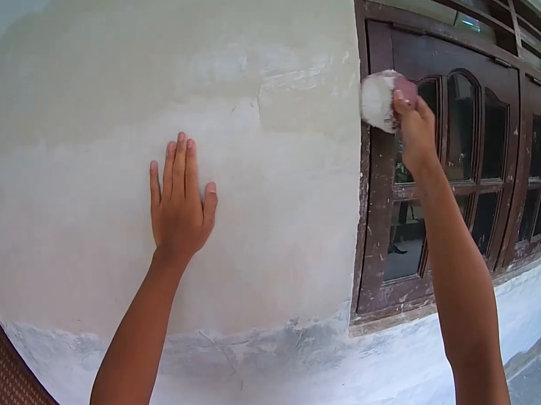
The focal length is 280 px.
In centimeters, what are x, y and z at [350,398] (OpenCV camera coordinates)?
(23.6, 58.3, 63.6)

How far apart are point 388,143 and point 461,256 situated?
26.1 centimetres

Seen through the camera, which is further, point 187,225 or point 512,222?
point 512,222

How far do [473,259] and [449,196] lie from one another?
9.3cm

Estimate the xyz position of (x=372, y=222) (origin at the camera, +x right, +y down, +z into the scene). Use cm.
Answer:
(19.5, 3.7, 49.7)

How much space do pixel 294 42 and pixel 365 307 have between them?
1.777 ft

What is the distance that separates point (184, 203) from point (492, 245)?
31.32 inches

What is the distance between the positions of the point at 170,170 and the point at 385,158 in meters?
0.37

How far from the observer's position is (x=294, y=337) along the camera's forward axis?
0.51 m

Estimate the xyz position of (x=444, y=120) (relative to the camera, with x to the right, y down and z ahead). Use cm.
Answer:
(35.3, -17.3, 46.1)

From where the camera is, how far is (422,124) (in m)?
0.34

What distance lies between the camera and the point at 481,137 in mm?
485

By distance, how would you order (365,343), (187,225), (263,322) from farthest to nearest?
1. (365,343)
2. (263,322)
3. (187,225)

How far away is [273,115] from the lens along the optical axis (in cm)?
38.2

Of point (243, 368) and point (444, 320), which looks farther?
point (243, 368)

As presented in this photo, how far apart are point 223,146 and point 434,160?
299 millimetres

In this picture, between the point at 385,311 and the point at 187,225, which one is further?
the point at 385,311

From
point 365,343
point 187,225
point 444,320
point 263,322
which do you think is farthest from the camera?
point 365,343

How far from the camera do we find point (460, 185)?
51.5 cm

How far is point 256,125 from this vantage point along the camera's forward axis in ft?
1.25

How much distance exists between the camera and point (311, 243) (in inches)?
17.89

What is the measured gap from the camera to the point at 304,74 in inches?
14.48

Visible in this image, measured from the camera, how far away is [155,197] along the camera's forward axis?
378 mm
